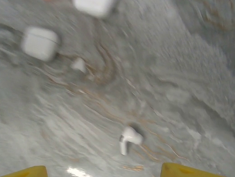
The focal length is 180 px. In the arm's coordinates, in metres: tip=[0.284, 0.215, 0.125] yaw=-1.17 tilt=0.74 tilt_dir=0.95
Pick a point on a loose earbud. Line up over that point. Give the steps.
Loose earbud: pixel (129, 139)
Where the gripper would land: (146, 153)
Offset right in the image ~ -0.015 m
Offset up in the image ~ 0.016 m
Image right, in the arm's axes = (cos(yaw), sin(yaw)) = (cos(-1.17), sin(-1.17)) = (0.390, -0.921)
Image up, in the arm's axes = (-sin(yaw), cos(yaw)) = (0.921, 0.390)
Move = offset right * image right + offset up * image up = -0.015 * (0.390, -0.921) + 0.016 * (0.921, 0.390) = (0.009, 0.020) m
Goal = tip + move = (0.284, 0.215) + (0.009, 0.020) = (0.293, 0.235) m
Distance to move = sqrt(0.009**2 + 0.020**2) = 0.022 m
Lined up before the move (within 0.02 m)? 0.022 >= 0.02, so no
